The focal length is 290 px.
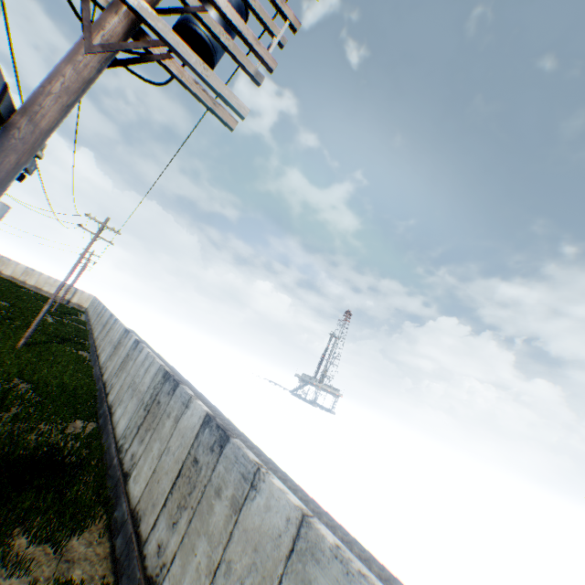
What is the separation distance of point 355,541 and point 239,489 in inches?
472

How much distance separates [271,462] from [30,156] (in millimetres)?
20718

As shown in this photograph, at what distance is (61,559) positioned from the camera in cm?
617

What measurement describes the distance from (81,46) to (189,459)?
23.0 ft

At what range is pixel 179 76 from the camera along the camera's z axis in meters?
2.74

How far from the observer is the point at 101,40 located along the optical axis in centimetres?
221

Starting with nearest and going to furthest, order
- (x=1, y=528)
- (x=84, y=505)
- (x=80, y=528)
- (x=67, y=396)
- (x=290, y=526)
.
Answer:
1. (x=290, y=526)
2. (x=1, y=528)
3. (x=80, y=528)
4. (x=84, y=505)
5. (x=67, y=396)

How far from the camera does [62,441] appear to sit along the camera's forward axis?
980cm

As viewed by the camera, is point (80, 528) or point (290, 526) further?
point (80, 528)

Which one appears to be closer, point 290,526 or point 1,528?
point 290,526

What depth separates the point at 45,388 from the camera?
44.1 feet

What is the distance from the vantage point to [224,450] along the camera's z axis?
5.73 metres

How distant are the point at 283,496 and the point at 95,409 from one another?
13.8 m

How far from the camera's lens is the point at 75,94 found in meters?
2.16

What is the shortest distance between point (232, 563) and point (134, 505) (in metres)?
4.35

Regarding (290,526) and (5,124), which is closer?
(5,124)

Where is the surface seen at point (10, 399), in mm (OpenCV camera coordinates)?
(-10650, 4056, 11047)

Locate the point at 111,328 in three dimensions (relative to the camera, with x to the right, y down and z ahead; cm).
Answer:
(-1450, 290, 2350)

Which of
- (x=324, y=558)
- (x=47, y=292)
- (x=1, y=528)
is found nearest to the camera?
(x=324, y=558)

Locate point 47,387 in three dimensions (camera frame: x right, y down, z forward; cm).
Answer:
(-1193, 460, 1422)

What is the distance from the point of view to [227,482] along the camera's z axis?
5234mm

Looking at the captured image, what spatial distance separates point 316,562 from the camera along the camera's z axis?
346 cm

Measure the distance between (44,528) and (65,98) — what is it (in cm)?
867
